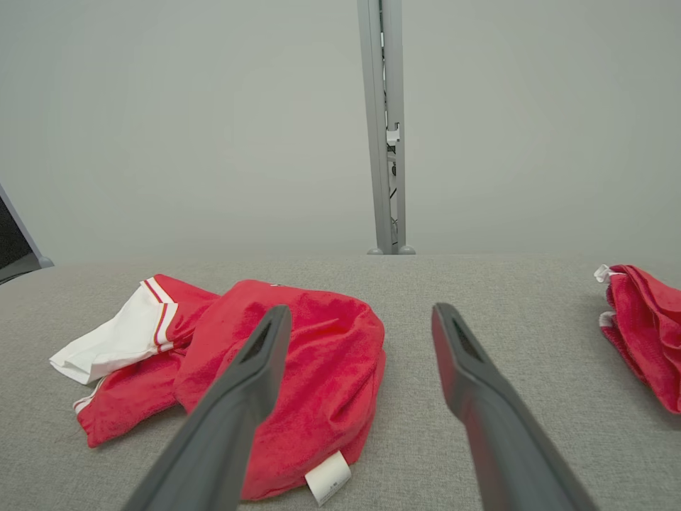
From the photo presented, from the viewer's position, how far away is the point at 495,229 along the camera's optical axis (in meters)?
0.734

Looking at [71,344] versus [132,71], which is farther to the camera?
[132,71]

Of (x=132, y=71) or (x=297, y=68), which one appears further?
(x=132, y=71)

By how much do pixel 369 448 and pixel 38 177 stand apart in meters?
1.075

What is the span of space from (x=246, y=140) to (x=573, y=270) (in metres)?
0.644

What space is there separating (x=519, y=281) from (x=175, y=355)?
0.369m

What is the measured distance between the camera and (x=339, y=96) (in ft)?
2.248

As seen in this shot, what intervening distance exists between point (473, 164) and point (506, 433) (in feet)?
2.289

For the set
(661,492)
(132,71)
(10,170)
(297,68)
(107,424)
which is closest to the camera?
(661,492)

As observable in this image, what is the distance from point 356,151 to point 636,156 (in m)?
0.519

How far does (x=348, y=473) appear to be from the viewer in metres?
0.206

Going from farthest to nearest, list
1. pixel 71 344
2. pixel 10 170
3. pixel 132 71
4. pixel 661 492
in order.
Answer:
1. pixel 10 170
2. pixel 132 71
3. pixel 71 344
4. pixel 661 492

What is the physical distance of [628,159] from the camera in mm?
621

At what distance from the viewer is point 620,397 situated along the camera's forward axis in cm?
23.9

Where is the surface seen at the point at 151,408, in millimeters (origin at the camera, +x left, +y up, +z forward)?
(141, -113, 255)

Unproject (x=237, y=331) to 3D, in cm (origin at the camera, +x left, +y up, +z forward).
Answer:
(8.0, -5.9, 27.1)

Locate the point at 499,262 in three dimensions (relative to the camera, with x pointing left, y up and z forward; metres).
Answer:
(-0.207, -0.009, 0.447)

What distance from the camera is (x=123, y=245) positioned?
3.112 feet

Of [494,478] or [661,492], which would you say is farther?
[661,492]

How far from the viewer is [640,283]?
10.46 inches

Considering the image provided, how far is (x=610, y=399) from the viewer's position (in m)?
0.239

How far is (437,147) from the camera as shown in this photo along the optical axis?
69.1 cm

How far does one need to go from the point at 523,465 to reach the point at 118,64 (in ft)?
3.063
